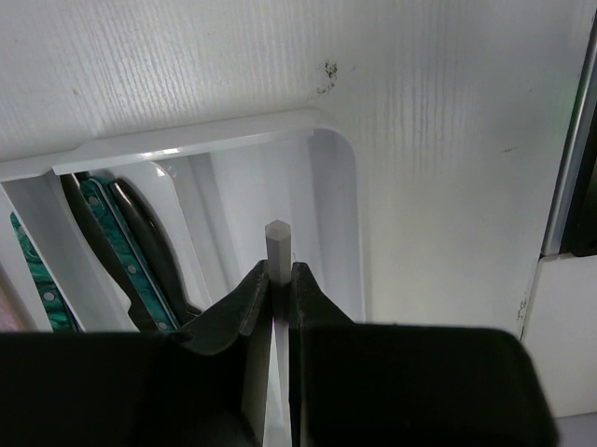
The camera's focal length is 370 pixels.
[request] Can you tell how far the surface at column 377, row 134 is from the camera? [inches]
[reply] It's 8.0 in away.
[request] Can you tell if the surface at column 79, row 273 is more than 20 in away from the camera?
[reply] No
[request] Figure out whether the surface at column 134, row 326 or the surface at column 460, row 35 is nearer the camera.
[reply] The surface at column 460, row 35 sits closer.
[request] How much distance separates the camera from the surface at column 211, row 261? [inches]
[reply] The depth is 9.1 in.
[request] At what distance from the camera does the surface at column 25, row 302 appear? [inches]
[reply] Close to 9.3 in.
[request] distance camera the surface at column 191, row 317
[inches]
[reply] That's 9.6 in.
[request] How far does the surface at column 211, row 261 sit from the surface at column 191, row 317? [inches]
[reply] approx 1.7 in
